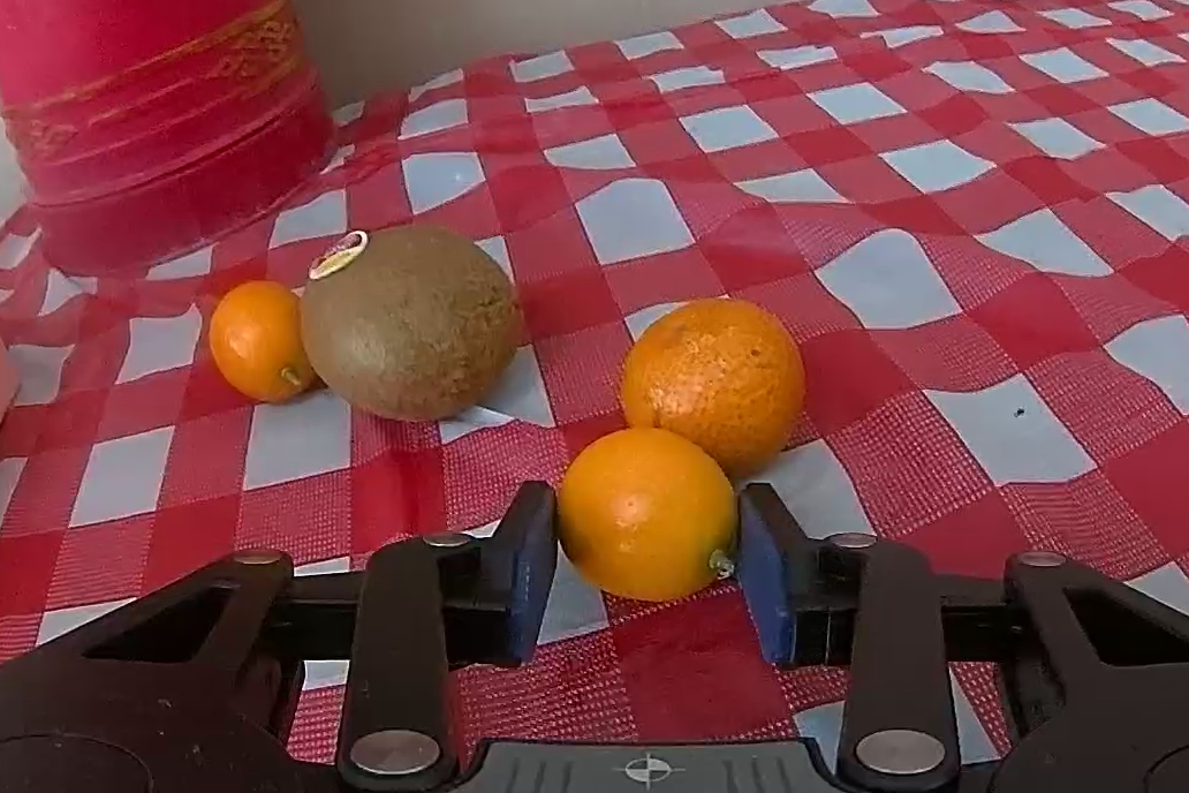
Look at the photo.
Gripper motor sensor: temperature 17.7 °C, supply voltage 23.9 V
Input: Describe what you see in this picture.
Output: A black gripper with blue pads holds its fingers around one of three small orange fruits, with a brown kiwi and a red container also on the checkered cloth.
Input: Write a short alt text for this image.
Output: A robot gripper closes around a small orange fruit on a red and white checkered tablecloth.
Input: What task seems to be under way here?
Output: The gripper seems to be picking up a small orange fruit from the table.
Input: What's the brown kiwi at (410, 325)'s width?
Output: 5.6 centimetres
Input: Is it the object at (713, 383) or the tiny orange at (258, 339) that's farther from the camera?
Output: The tiny orange
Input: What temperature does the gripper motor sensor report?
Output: 17.7 °C
